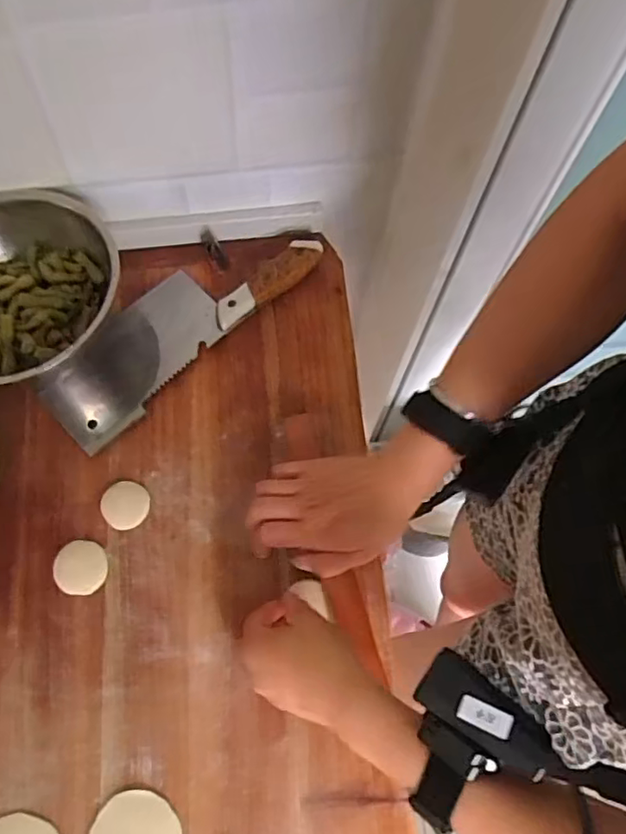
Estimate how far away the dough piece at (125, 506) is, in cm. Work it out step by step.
Opposite edges: (125, 480), (125, 531)
Actual size ≈ 4.6 cm
Size in the image = 531 - 480 = 51 px
Focal length ≈ 580 px
Depth = focal length · actual size / size in the image = 580 · 4.6 / 51 = 52.3 cm
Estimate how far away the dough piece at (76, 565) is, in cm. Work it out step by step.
Opposite edges: (80, 539), (80, 596)
Actual size ≈ 4.9 cm
Size in the image = 596 - 539 = 57 px
Depth = focal length · actual size / size in the image = 580 · 4.9 / 57 = 49.9 cm
